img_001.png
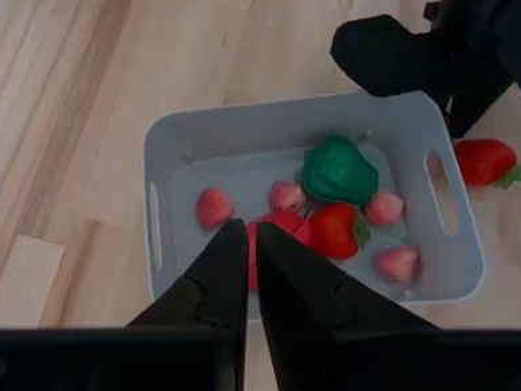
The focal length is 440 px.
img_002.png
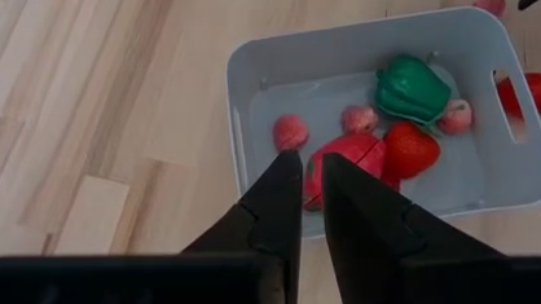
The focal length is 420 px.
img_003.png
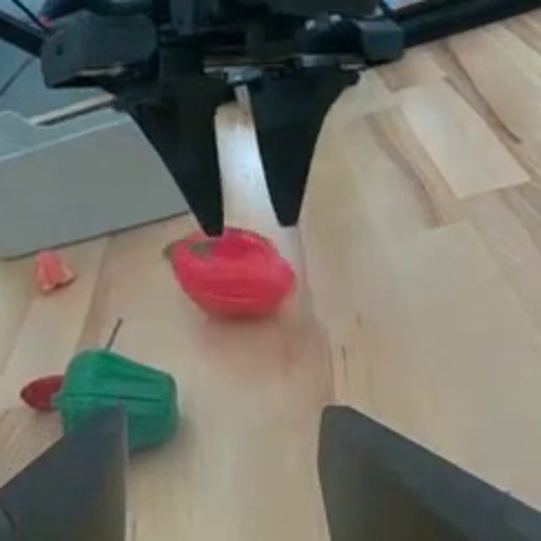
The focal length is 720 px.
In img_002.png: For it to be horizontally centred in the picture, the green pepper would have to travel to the left.
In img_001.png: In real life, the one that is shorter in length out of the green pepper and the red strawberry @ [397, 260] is the red strawberry.
